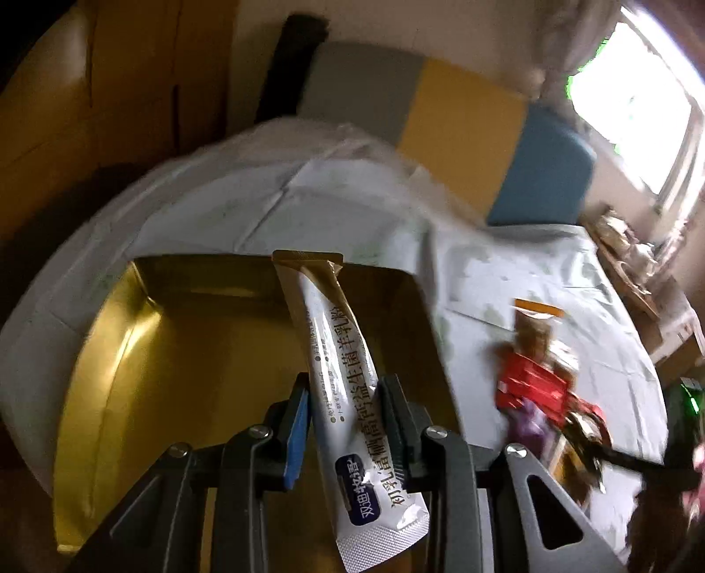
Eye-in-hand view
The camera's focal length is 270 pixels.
What is the true 3D distance from the open gold box @ column 132, row 396 to the tabletop @ column 506, row 273? I need it in inches. Number only.
20.1
Estimate how far from the lens the tabletop @ column 506, row 273 is. I need it in inches. Number only.
15.2
Point column 513, row 510 from point column 485, row 325, distance? I need it in inches. Number only.
11.3
Distance from camera: which is greater, point column 156, row 363 or point column 289, row 468?
point column 156, row 363
What's the distance to the open gold box @ column 132, row 396 from the camera position? I need it in inches. Number only.
6.6
